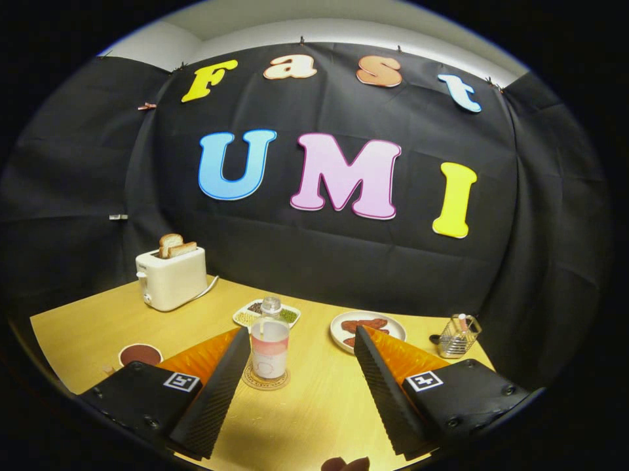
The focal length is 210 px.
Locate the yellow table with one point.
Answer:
[314,405]

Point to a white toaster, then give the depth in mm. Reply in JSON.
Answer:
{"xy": [171, 280], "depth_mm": 465}

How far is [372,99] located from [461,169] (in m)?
0.43

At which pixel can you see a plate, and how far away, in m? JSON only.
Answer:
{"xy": [343, 336], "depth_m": 0.471}

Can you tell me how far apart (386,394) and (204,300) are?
628 mm

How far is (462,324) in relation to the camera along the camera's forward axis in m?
0.35

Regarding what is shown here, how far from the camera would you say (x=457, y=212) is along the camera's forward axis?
0.62 meters

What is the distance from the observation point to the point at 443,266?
0.66m

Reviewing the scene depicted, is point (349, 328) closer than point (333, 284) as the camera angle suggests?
Yes

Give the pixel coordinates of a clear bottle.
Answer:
[270, 341]

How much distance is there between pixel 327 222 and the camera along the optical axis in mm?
690

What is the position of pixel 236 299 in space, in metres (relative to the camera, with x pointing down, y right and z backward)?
(0.225, -0.241, -0.606)

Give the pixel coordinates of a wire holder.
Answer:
[458,336]

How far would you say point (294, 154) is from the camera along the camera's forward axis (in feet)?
2.21

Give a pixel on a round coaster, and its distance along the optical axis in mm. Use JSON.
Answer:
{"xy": [263, 383], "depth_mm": 265}

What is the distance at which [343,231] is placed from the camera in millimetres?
687

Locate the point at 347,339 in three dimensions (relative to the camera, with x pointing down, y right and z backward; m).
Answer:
(0.282, 0.081, -0.452)

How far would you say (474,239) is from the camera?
627 millimetres

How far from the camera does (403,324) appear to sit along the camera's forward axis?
1.829 feet

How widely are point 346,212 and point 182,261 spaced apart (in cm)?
51.9

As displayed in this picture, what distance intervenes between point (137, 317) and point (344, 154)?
0.84 m

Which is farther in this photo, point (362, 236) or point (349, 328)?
point (362, 236)
